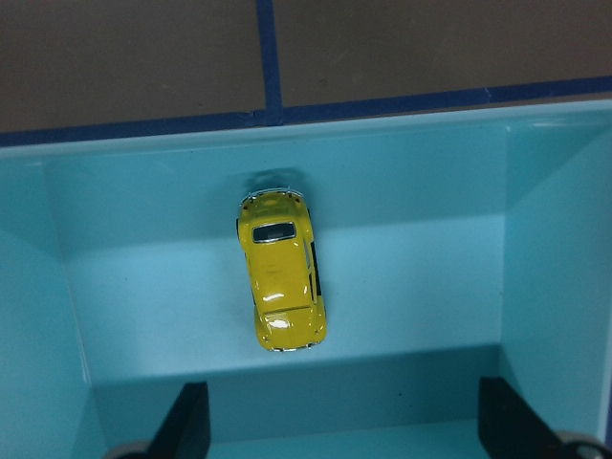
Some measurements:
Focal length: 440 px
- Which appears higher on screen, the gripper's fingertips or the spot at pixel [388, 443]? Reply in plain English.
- In the image, the gripper's fingertips appear higher than the spot at pixel [388, 443].
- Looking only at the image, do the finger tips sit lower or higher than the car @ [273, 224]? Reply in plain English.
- In the image, the finger tips appear lower than the car @ [273, 224].
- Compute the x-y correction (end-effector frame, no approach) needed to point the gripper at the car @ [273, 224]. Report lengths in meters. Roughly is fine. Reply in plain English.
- Go 0.03 m left and 0.05 m up.
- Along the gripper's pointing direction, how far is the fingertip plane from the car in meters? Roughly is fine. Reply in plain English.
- 0.10 m or so.
